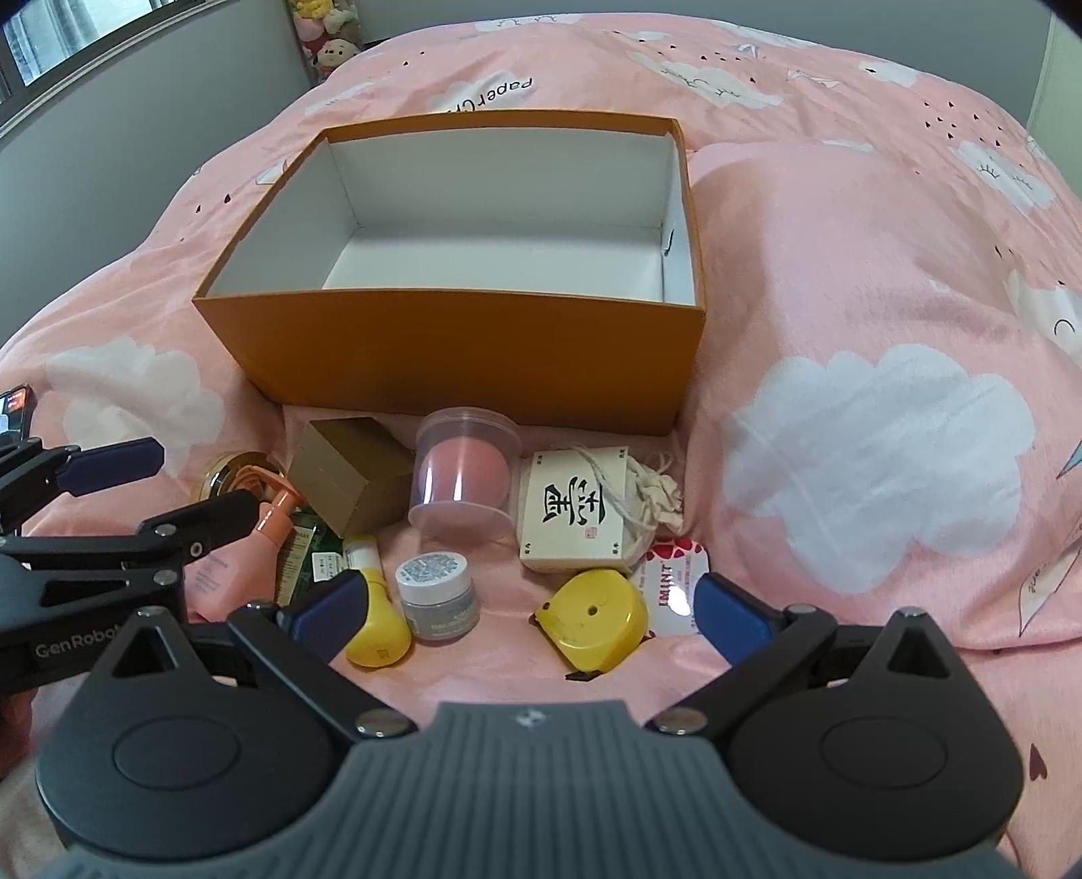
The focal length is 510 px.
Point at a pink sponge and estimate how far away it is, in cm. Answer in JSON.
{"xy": [460, 477], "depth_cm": 26.6}
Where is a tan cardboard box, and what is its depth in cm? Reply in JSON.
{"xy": [356, 474], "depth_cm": 26.1}
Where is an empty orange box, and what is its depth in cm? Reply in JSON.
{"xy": [467, 359], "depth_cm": 27.1}
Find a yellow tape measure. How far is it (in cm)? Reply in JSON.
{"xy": [596, 619], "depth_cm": 24.3}
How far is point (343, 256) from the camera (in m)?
0.425
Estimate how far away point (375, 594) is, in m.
0.262
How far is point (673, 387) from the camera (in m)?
0.267
